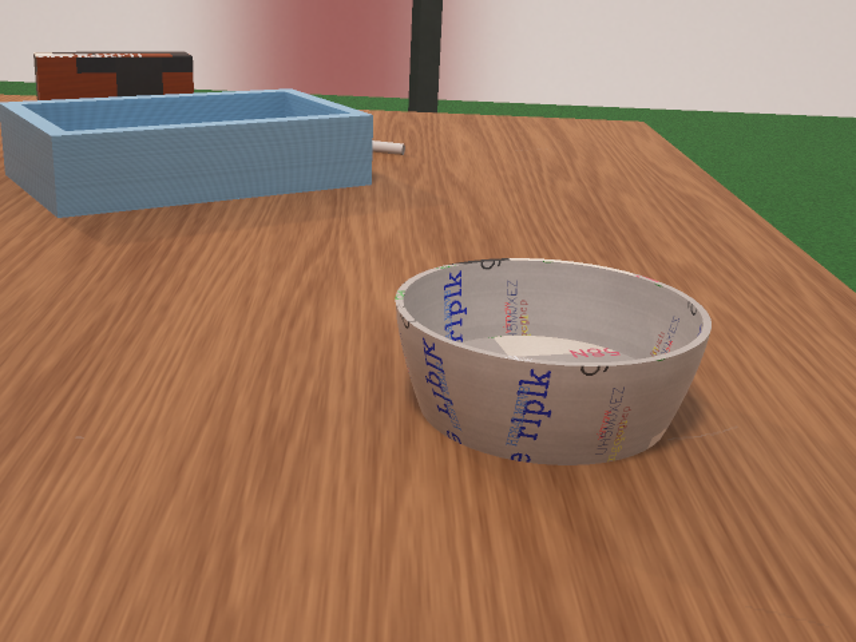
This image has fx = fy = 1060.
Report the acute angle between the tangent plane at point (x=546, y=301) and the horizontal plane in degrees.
76
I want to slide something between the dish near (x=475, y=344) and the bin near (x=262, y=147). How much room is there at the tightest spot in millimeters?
187
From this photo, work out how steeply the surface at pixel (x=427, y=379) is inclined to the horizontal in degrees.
75
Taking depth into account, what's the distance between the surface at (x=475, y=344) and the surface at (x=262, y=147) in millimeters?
199
